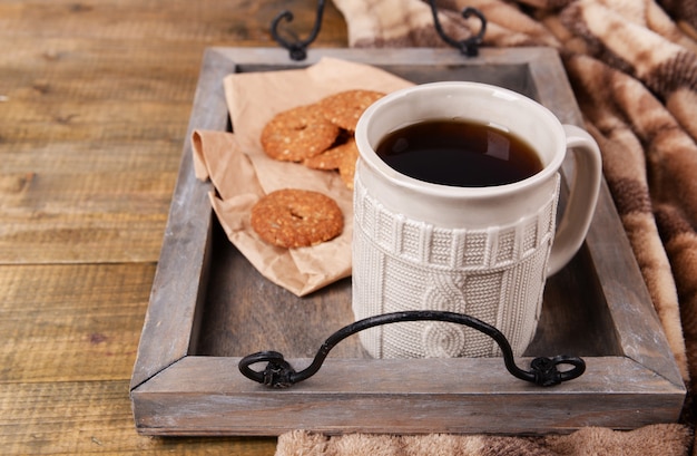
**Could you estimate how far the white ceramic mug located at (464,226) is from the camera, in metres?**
0.584 metres.

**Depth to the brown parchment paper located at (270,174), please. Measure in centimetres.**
78.9 centimetres.

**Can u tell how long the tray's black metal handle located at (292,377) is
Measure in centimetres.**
15.5 centimetres.

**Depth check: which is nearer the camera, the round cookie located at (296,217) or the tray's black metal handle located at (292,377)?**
The tray's black metal handle.

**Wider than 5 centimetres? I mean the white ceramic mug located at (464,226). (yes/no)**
Yes.

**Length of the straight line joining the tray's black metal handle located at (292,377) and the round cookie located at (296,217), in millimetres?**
160 millimetres.

